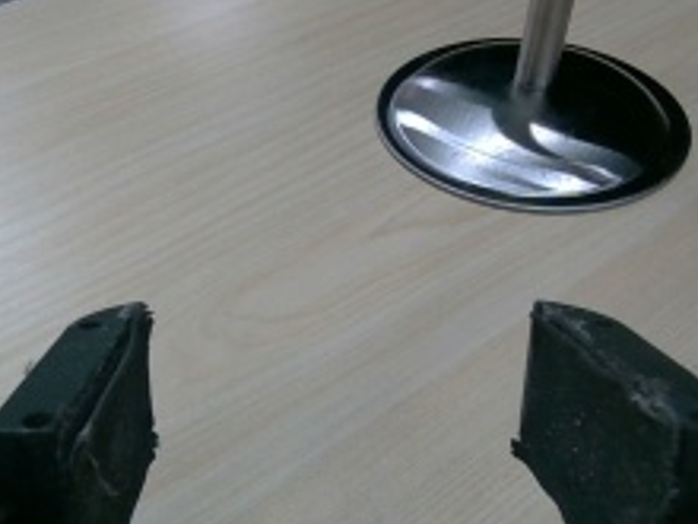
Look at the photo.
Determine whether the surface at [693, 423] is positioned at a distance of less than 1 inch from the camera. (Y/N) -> N
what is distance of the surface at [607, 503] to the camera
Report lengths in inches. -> 3.3
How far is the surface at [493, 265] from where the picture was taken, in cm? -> 28.7
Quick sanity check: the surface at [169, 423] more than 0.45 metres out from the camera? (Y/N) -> N
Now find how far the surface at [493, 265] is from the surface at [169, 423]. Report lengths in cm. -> 14.3
